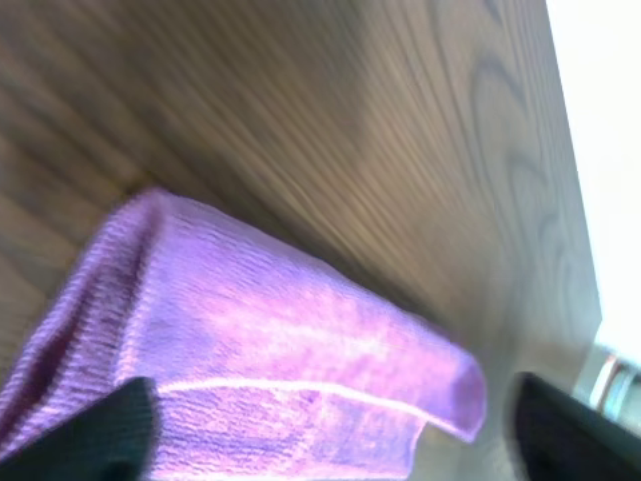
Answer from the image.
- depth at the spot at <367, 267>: 26.7 cm
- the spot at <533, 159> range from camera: 40.3 cm
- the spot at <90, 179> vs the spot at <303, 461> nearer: the spot at <90, 179>
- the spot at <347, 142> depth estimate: 22.6 cm
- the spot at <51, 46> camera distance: 12.9 cm
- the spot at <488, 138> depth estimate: 33.1 cm
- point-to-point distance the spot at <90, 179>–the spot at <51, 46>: 4.1 cm
